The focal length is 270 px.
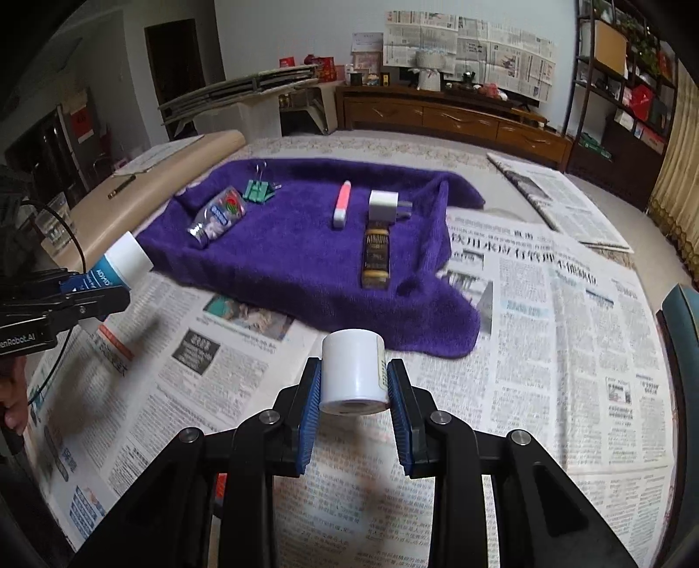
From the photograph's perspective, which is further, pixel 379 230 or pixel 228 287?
pixel 379 230

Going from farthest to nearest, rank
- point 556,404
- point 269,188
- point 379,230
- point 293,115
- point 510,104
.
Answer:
point 293,115, point 510,104, point 269,188, point 379,230, point 556,404

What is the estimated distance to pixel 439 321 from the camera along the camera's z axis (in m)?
0.175

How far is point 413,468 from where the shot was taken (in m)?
0.064

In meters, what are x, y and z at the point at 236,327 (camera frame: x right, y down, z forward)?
(-0.094, 0.023, 0.198)

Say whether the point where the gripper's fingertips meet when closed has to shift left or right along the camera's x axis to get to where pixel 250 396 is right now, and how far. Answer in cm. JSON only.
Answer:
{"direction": "left", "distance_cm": 7.0}

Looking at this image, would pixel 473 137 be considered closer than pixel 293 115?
Yes

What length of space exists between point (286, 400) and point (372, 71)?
242.6 cm

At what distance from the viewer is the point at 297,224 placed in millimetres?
274

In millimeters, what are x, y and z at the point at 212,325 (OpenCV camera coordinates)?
(-117, 22, 199)

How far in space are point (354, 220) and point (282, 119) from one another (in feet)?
7.391

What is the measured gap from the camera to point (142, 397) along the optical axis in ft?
0.513

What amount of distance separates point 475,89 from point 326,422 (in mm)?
2073

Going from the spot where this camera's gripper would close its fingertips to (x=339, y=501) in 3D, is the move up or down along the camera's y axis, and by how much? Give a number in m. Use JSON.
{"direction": "down", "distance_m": 0.077}

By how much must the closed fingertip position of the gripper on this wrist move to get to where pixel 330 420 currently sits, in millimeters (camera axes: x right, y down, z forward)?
(-16, 38, 23)

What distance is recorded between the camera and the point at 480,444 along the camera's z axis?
6.6 cm

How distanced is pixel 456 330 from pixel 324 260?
127 mm

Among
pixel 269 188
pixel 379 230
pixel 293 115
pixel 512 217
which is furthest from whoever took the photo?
pixel 293 115

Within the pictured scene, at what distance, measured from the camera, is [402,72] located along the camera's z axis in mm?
1462

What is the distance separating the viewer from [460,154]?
424mm

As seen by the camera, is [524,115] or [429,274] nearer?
[429,274]

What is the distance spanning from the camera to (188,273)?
218mm

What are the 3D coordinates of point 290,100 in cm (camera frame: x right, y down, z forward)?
(-51.6, -158.6, 169.0)

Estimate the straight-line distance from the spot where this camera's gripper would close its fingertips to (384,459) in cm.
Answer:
5.9

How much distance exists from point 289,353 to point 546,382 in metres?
0.190

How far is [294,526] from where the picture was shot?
10.9cm
